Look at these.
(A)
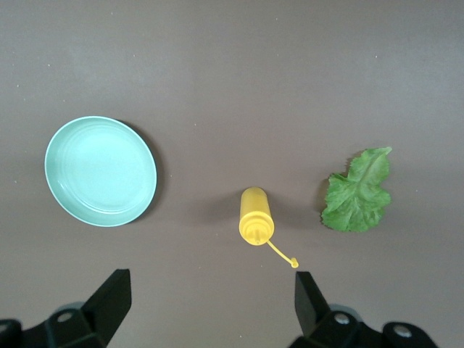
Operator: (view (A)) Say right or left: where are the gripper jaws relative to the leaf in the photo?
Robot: left
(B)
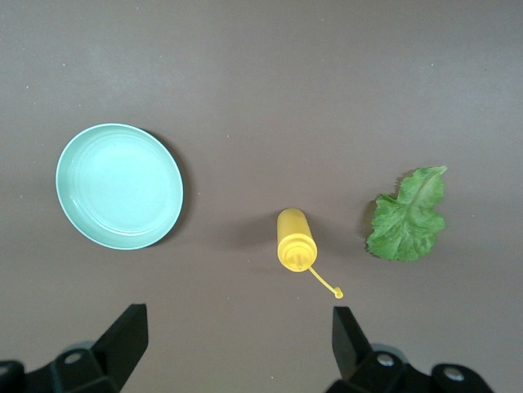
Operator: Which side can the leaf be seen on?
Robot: right
